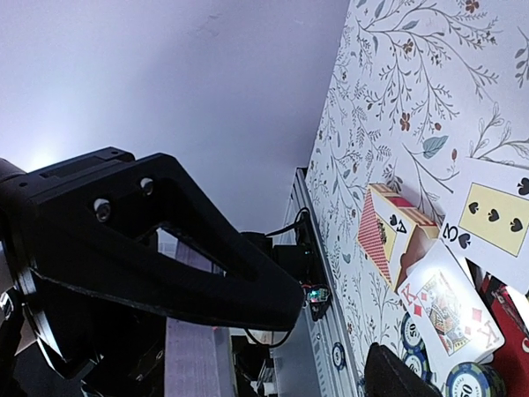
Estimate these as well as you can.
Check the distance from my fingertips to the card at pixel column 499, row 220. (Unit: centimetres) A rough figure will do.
15 cm
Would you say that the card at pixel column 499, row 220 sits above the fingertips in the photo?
yes
